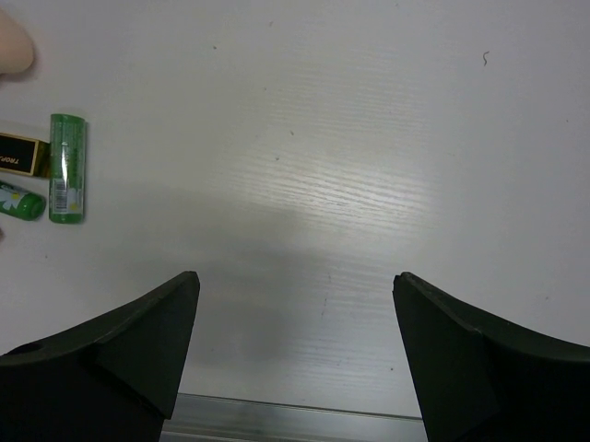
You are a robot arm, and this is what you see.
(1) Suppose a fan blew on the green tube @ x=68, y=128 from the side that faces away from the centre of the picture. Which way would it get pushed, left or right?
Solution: right
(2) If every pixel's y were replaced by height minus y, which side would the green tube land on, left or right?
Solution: left
